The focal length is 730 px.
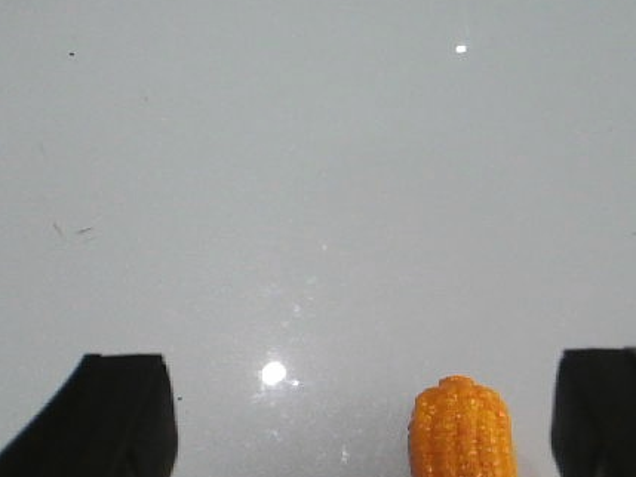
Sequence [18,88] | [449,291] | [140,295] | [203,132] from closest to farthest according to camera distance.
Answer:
[449,291], [140,295], [203,132], [18,88]

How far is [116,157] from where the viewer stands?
1.815ft

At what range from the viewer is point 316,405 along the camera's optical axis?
39.1cm

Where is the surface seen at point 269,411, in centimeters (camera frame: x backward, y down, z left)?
(-39.5, 9.2, 2.6)

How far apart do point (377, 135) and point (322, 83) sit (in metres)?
0.079

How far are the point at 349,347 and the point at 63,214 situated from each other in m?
0.242

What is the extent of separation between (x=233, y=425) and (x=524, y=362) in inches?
6.17

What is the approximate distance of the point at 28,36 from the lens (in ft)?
2.268

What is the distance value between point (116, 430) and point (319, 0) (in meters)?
0.593

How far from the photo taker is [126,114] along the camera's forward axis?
0.585 m

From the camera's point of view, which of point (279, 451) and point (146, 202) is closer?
point (279, 451)

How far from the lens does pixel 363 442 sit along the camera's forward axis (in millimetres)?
373

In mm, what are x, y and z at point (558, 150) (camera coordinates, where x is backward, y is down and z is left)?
(-471, -58, -157)

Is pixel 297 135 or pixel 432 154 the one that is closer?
pixel 432 154

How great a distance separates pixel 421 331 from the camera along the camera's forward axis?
1.334ft

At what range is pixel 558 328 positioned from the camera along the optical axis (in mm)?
391

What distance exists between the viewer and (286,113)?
1.799 feet

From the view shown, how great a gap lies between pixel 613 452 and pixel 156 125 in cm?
51.8

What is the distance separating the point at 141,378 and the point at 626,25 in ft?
1.744

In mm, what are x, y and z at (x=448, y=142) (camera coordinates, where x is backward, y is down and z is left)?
(-495, -66, -90)

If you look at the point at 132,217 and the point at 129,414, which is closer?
the point at 129,414

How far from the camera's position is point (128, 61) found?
2.080ft

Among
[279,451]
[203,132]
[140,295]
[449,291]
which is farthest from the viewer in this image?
[203,132]
